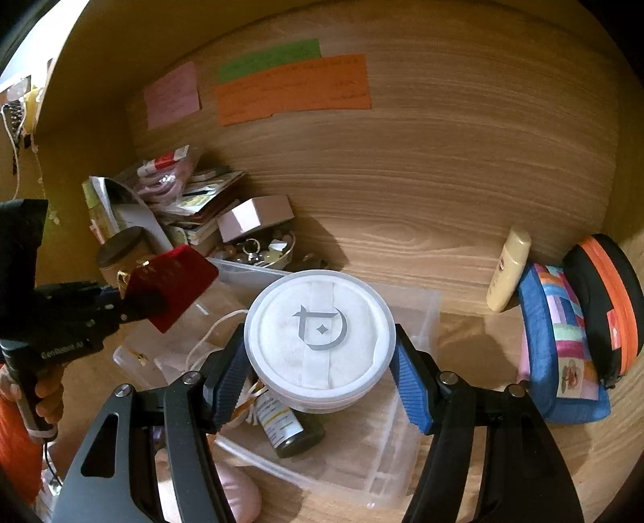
Estimate the camera's range to pixel (208, 246). A rough figure will do.
Answer: 31 centimeters
Say which is more distant from the camera: pixel (455, 316) or pixel (288, 291).
Answer: pixel (455, 316)
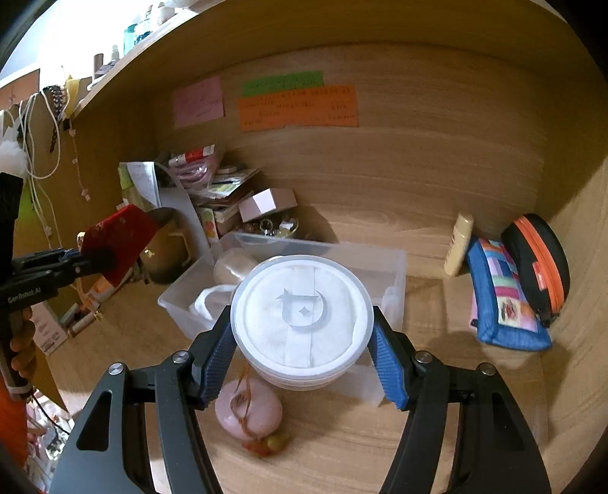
Estimate the camera's range to pixel (383, 417). A rough figure will do.
Answer: 18 centimeters
Say which is more distant from the camera: pixel (128, 115) or pixel (234, 303).
Answer: pixel (128, 115)
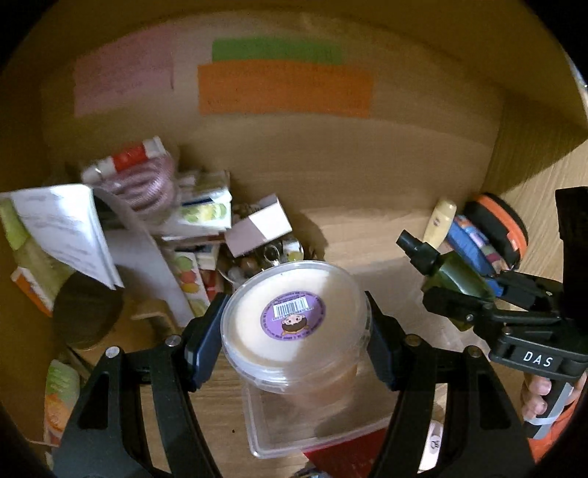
Estimate the camera's range to pixel (208, 422). A rough figure will do.
Answer: 15 centimeters
Say which is more distant from the camera: pixel (311, 373) or pixel (386, 92).
Answer: pixel (386, 92)
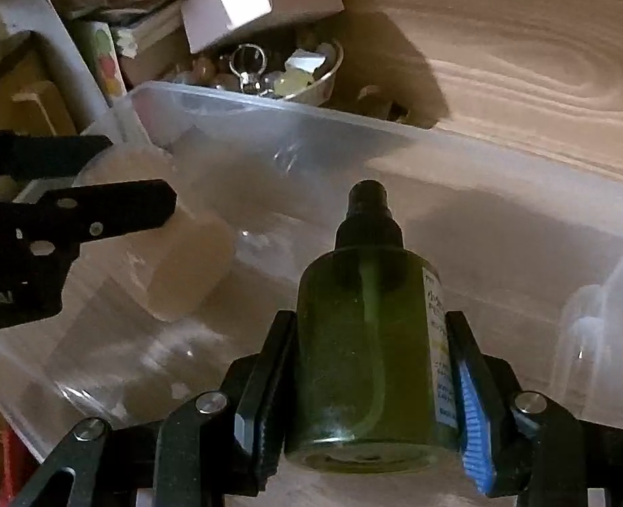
Estimate the camera's range to pixel (97, 408). A rough figure will do.
Answer: 17 centimeters
Say which is more distant from the camera: pixel (171, 384) or pixel (322, 45).
Answer: pixel (322, 45)
